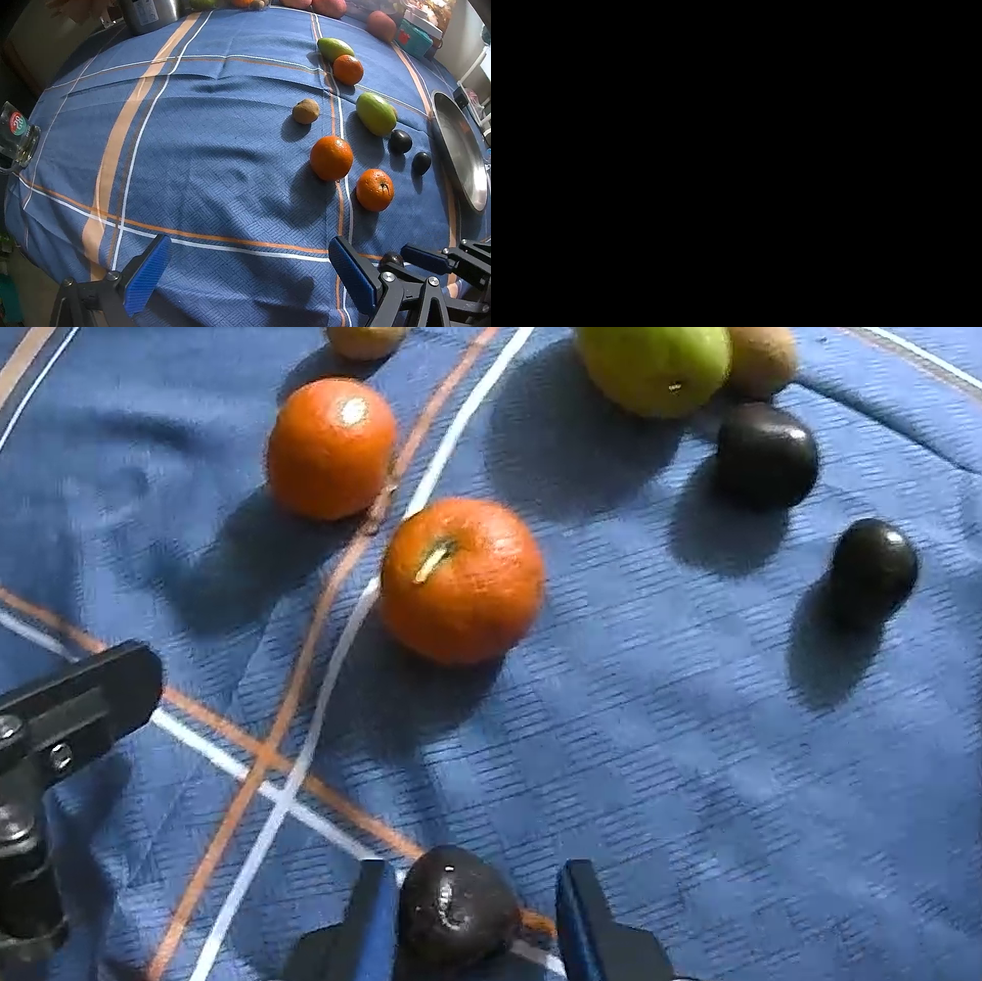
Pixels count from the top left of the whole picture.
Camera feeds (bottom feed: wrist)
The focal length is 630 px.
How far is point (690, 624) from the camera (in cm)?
14.0
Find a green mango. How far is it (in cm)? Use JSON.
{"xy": [651, 334], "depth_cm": 12.2}
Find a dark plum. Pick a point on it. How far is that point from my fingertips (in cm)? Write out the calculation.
Where the fingertips would meet: at (474, 890), depth ≈ 12.9 cm
Dark plum: at (457, 909), depth ≈ 11.8 cm
Forward = object depth - fingertip depth = 11.8 - 12.9 = -1.1 cm
Right of the fingertips ≈ -0.3 cm
Down from the fingertips ≈ 0.1 cm
Straight-line distance = √(forward² + right² + down²) = √((-1.1)² + (-0.3)² + 0.1²) = 1.1 cm
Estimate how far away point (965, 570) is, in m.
0.130
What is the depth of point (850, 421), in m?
0.143
